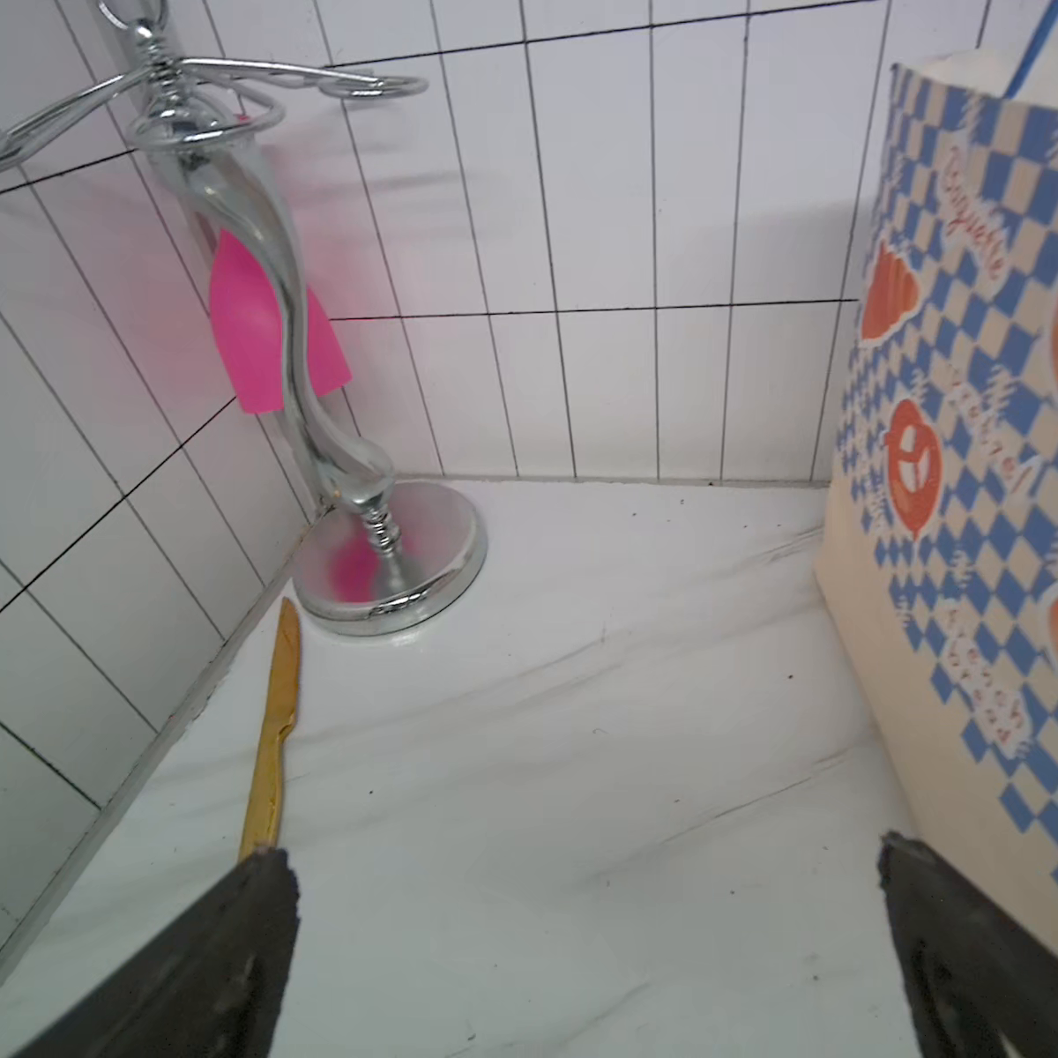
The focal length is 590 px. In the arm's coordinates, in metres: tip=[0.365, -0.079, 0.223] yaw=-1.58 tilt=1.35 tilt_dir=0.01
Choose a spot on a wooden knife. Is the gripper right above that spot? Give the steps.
Wooden knife: pixel (276, 725)
Going straight down, the gripper lands: below the picture
Gap right in the picture ≈ -0.198 m
Gap up in the picture ≈ 0.170 m
Picture right, in the arm's axes = (cos(yaw), sin(yaw)) = (cos(-1.58), sin(-1.58)) = (-0.009, -1.000)
Picture up, in the arm's axes = (-sin(yaw), cos(yaw)) = (1.000, -0.009)
Move = gap right * picture right + gap up * picture up = -0.198 * (-0.009, -1.000) + 0.170 * (1.000, -0.009) = (0.172, 0.196) m
Target = tip + move = (0.365, -0.079) + (0.172, 0.196) = (0.537, 0.117) m
Length of the move = sqrt(0.172^2 + 0.196^2) = 0.261 m
Lined up (within 0.02 m)? 0.261 >= 0.02, so no
